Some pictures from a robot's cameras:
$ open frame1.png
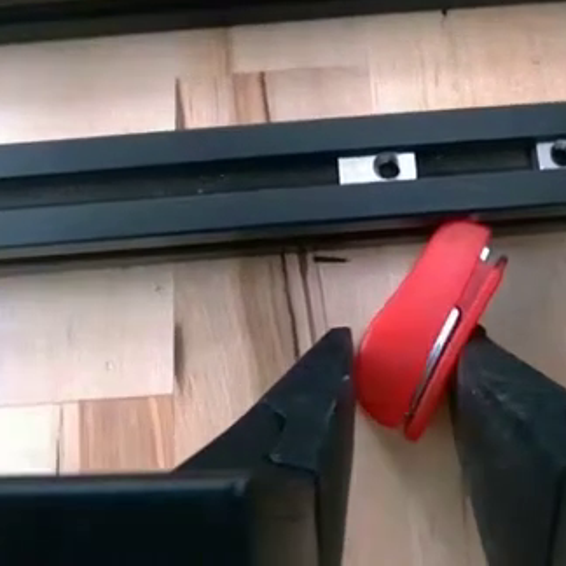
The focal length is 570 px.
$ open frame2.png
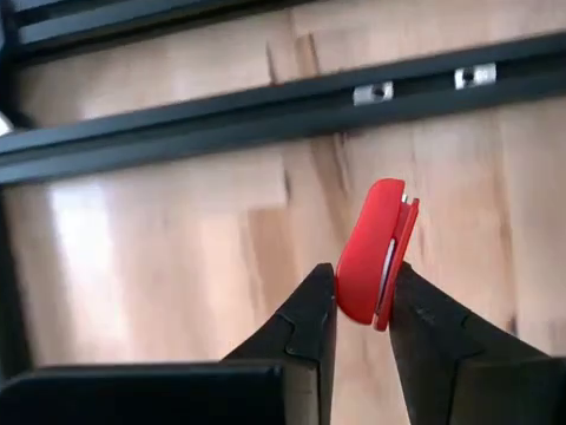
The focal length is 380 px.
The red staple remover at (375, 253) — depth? about 9.9 cm
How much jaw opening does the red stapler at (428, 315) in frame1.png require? about 1.6 cm
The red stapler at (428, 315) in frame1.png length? about 4.1 cm
